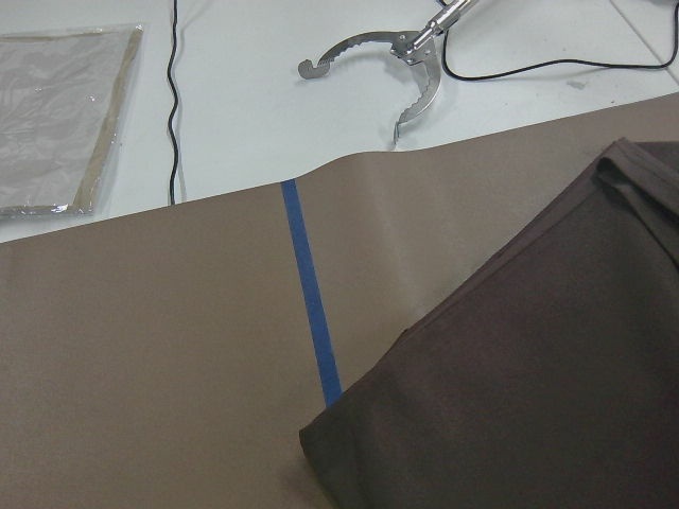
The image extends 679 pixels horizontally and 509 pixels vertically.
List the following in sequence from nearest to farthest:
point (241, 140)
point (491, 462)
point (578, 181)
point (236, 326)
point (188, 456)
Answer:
1. point (491, 462)
2. point (188, 456)
3. point (236, 326)
4. point (578, 181)
5. point (241, 140)

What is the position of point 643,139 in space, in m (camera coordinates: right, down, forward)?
(0.211, -0.082, 0.342)

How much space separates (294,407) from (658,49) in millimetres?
547

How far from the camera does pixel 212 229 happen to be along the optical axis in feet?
1.08

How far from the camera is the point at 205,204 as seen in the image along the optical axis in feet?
1.12

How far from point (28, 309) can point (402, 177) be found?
0.844 feet

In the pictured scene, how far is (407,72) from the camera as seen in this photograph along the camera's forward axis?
0.54 m

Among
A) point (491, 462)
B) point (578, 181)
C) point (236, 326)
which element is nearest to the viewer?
point (491, 462)

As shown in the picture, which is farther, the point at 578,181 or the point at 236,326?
the point at 578,181

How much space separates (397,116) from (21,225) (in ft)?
1.26

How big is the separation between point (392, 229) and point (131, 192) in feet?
0.97

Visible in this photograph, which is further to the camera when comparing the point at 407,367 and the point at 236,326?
the point at 236,326

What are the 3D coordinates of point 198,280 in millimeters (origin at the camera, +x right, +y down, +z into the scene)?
(-89, 15, 312)

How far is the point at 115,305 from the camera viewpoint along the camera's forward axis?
308 millimetres

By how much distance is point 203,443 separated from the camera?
0.26 metres

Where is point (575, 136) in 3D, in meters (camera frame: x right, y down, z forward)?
(0.166, -0.085, 0.347)

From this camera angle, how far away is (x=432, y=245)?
1.023 feet

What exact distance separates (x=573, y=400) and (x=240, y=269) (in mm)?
204

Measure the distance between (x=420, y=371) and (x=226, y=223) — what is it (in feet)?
0.53

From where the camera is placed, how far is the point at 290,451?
0.849 feet

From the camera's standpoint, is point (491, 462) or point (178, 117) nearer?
point (491, 462)

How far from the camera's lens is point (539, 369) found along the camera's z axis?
0.26 m

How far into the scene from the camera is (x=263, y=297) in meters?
0.30
